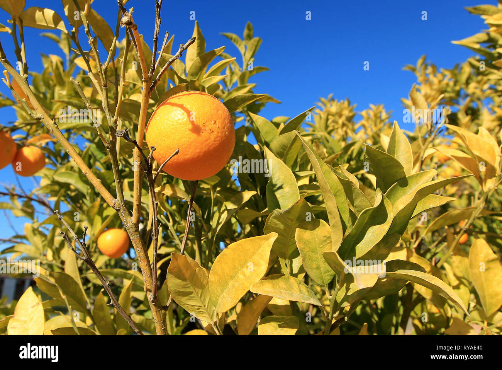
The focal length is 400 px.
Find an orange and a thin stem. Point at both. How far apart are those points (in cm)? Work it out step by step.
Orange: pixel (192, 135), depth ≈ 34.5 cm
Thin stem: pixel (95, 271), depth ≈ 32.8 cm
Offset across the image ≈ 13.7 cm
Depth offset = 34.5 - 32.8 = 1.7 cm
Distance = √(offset across the image² + depth offset²) = √(13.7² + 1.7²) = 13.8 cm
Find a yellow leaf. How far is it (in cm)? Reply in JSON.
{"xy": [238, 269], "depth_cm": 34.3}
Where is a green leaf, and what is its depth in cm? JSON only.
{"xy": [330, 195], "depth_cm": 32.6}
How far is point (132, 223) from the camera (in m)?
0.33
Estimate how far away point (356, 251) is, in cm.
34.6
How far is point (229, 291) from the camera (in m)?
0.34
